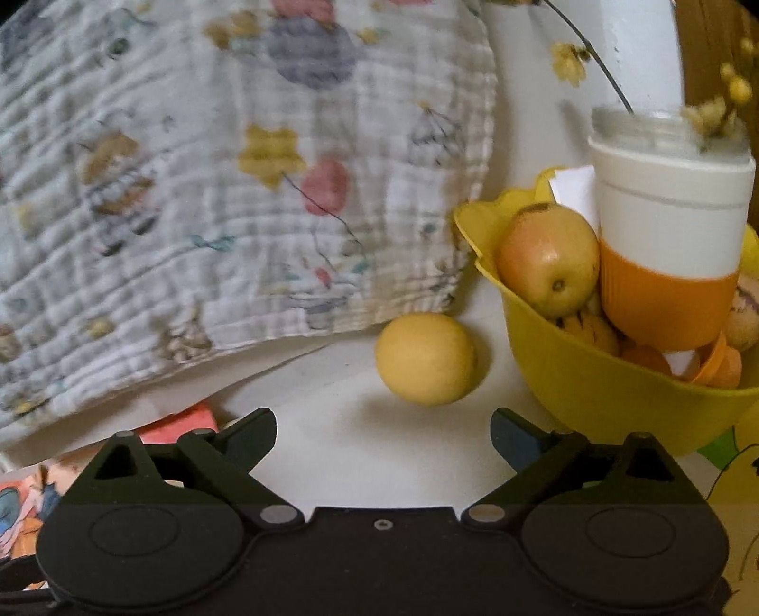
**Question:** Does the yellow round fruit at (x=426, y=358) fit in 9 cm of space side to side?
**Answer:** yes

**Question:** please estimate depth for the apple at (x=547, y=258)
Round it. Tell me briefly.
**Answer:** The distance from the camera to the apple at (x=547, y=258) is 15 cm.

